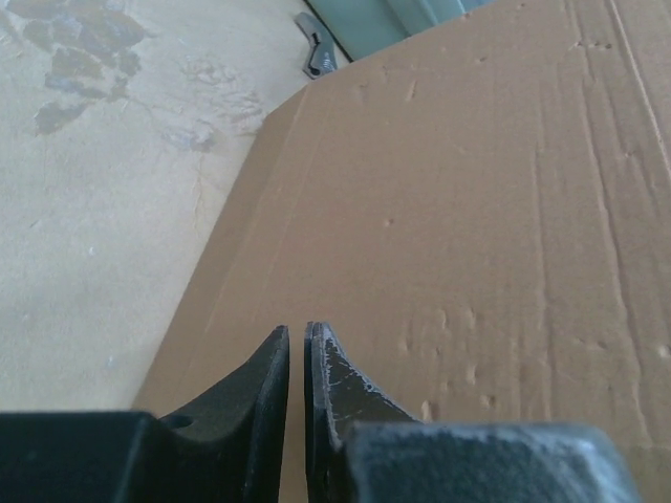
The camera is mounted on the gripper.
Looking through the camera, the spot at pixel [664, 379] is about 10.5 cm away.
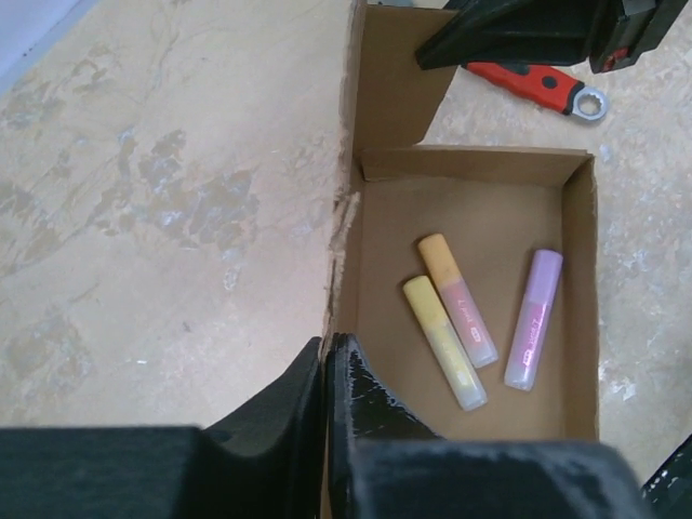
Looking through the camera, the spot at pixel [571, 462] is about 3.3 cm away.
